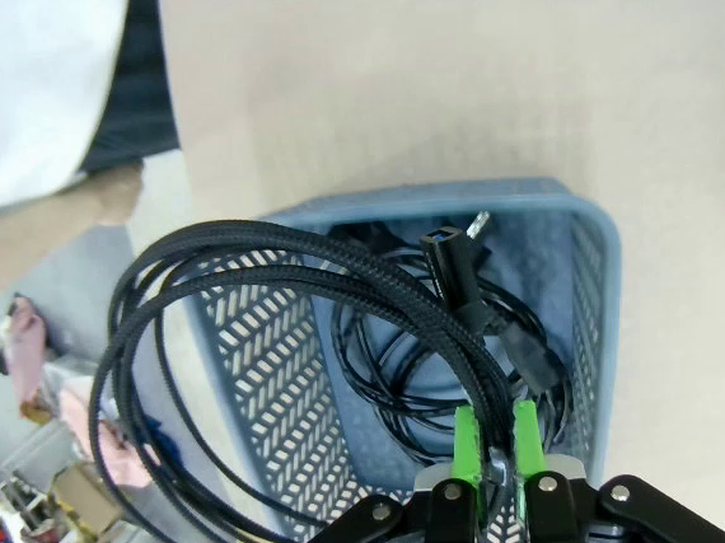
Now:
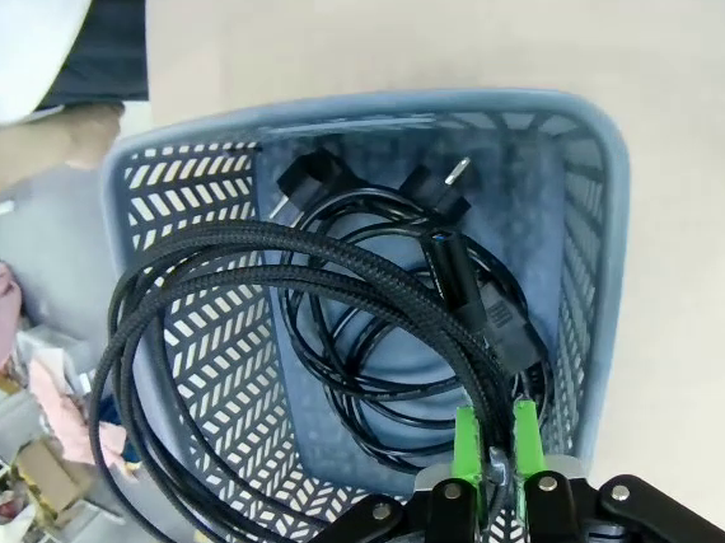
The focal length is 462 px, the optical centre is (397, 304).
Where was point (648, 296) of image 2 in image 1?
[648, 311]
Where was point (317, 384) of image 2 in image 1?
[367, 406]
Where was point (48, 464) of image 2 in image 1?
[85, 489]
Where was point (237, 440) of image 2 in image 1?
[302, 462]
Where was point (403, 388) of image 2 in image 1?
[445, 404]
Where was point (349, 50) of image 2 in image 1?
[371, 114]
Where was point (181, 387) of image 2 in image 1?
[256, 425]
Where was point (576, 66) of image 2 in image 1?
[575, 118]
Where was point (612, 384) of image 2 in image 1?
[623, 386]
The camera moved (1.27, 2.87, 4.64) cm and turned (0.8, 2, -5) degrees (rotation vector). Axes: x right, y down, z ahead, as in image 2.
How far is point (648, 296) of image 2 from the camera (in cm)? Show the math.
Same point in image 1: (648, 311)
Lens distortion: too large to triangulate
Depth ~ 25.8 cm
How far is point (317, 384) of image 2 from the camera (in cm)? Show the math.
Same point in image 1: (367, 406)
Lens distortion: small
Without the rotation = (367, 406) rotated by (-0.8, -2, 5) degrees = (342, 409)
Parallax in x = 342 - 317 = 25 px
Pixels from centre = 342 - 397 = -55 px
Depth = (focal length * move right - pixels from centre * move ahead) / parallax = (462 * 1.27 - (-55) * 4.64) / 25 = (586.74 - (-255.2)) / 25 = 841.94 / 25 = 33.7 cm
